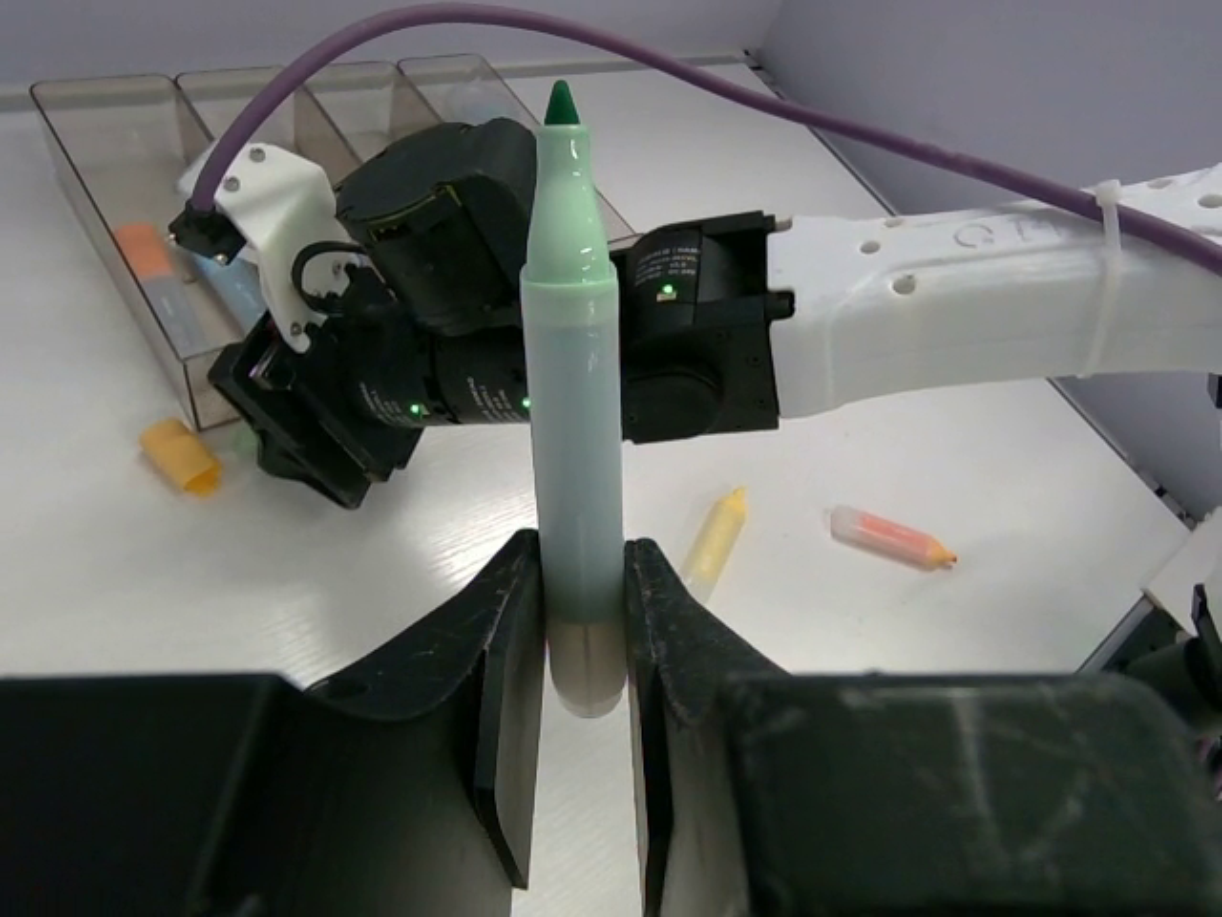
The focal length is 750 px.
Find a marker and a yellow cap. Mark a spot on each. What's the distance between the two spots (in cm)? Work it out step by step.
Marker: at (569, 287), depth ≈ 10.0 cm
Yellow cap: at (172, 447), depth ≈ 38.4 cm
Offset in the image plane ≈ 22.4 cm
Depth offset = 38.4 − 10.0 = 28.4 cm
Straight-line distance = √(offset in the image plane² + depth offset²) = √(22.4² + 28.4²) = 36.2 cm
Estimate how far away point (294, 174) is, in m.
0.292
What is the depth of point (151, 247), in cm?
44.0
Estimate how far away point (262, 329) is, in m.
0.318
